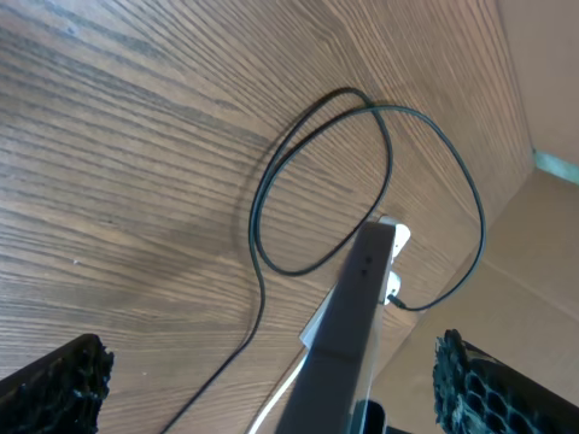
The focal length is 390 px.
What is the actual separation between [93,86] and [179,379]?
315 mm

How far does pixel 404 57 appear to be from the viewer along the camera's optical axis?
379 mm

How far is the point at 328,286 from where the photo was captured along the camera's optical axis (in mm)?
517

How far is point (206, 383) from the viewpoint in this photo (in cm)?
45.3

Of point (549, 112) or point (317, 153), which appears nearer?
point (317, 153)

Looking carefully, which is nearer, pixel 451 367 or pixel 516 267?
pixel 451 367

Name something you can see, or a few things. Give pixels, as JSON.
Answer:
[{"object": "phone", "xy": [356, 321]}]

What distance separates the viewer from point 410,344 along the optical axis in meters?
0.831

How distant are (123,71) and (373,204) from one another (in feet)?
1.085

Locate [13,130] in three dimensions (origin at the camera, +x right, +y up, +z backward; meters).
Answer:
(-0.151, 0.047, -0.208)

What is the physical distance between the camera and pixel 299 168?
366mm

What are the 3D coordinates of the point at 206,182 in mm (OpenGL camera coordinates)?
(-65, 27, -308)

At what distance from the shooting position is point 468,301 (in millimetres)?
791

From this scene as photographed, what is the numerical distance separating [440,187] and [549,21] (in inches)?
9.24

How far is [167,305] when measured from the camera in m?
0.350

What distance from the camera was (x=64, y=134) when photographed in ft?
0.738

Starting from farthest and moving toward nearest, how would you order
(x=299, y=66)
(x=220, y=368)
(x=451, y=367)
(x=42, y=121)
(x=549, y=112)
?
(x=549, y=112)
(x=220, y=368)
(x=299, y=66)
(x=42, y=121)
(x=451, y=367)

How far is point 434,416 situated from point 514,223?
409mm
